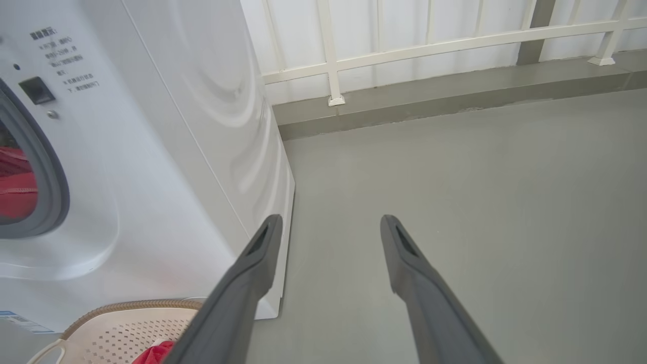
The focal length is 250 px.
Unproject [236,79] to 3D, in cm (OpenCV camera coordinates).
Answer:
(-15.3, -21.6, 43.8)

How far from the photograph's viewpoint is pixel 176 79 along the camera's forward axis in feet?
0.863

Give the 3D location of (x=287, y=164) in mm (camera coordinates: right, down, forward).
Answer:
(-108, -113, 746)

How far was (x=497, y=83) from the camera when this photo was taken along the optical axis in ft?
3.347

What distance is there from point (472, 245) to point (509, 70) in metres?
1.047

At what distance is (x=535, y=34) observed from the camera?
968 millimetres

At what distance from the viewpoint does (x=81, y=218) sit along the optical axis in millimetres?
314

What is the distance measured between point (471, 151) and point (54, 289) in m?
1.062

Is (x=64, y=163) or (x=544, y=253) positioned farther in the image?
(x=544, y=253)

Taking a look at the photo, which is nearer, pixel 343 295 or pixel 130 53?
pixel 130 53

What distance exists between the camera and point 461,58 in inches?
45.26

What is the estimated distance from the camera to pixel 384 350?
424mm

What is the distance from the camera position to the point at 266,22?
0.990 m

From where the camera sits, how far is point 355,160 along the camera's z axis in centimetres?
89.6

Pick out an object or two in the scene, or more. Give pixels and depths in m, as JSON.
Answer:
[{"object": "white railing", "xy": [429, 45], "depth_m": 1.014}]

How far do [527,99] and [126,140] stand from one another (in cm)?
131.4

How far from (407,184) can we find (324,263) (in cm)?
35.4
